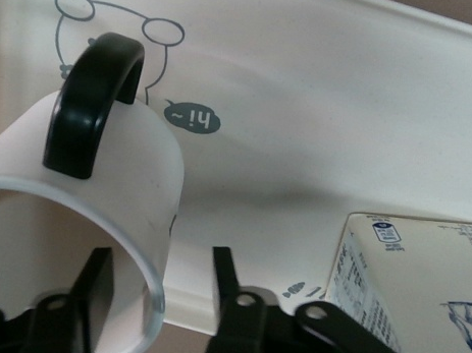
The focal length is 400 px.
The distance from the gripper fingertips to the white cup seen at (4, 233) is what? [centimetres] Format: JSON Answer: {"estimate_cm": 7.6}
